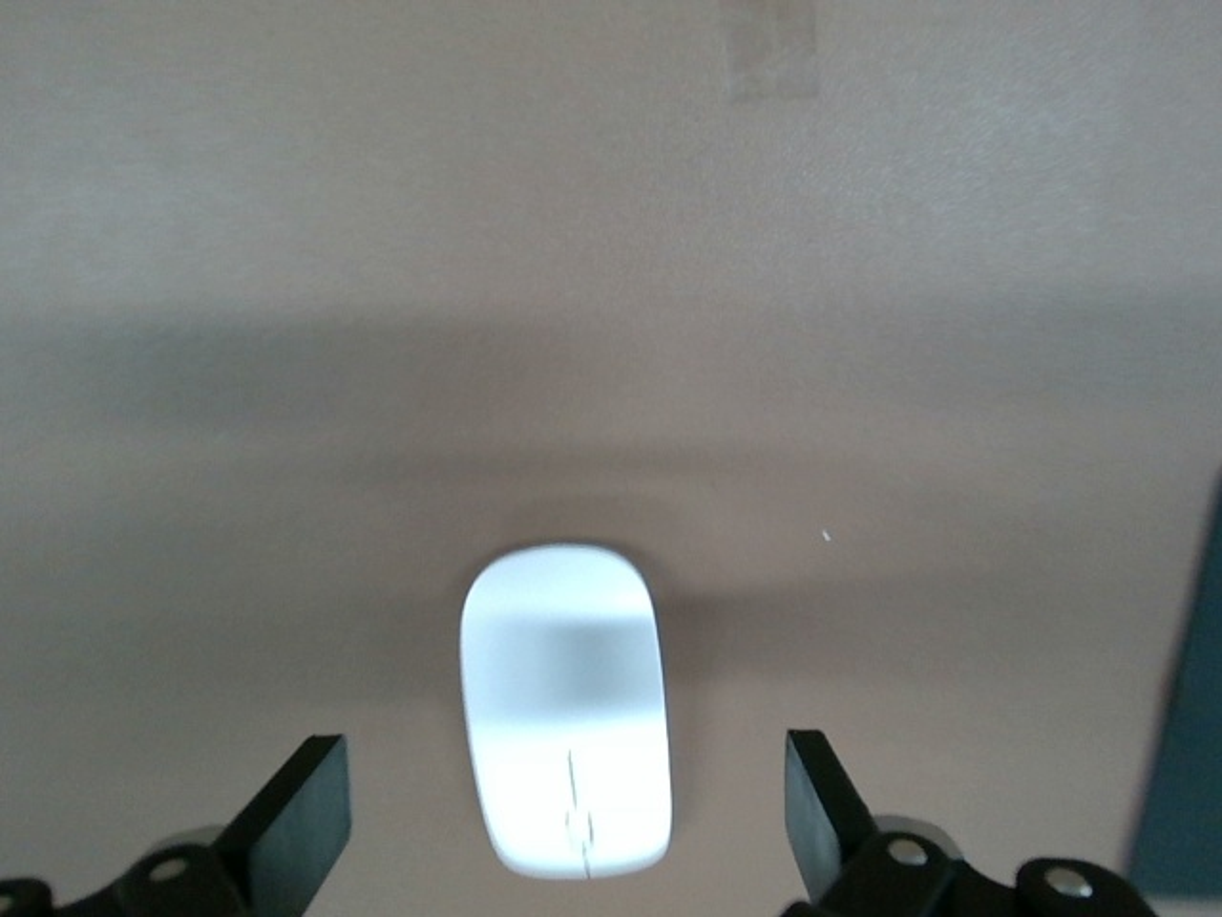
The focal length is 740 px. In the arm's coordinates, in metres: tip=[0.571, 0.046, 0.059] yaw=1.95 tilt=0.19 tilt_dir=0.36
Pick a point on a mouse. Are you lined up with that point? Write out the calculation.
Mouse: at (566, 709)
Spot straight below the gripper: (582, 628)
Error right in the image ~ -0.006 m
Error up in the image ~ -0.026 m
Image right, in the arm's axes = (cos(yaw), sin(yaw)) = (cos(1.95), sin(1.95)) = (-0.370, 0.929)
Image up, in the arm's axes = (-sin(yaw), cos(yaw)) = (-0.929, -0.370)
Move = error right * image right + error up * image up = -0.006 * (-0.370, 0.929) + (-0.026) * (-0.929, -0.370) = (0.026, 0.004) m
New position = tip + move = (0.571, 0.046) + (0.026, 0.004) = (0.597, 0.050) m
Distance to move = sqrt(0.026**2 + 0.004**2) = 0.026 m
Lined up (within 0.02 m)? 0.026 >= 0.02, so no
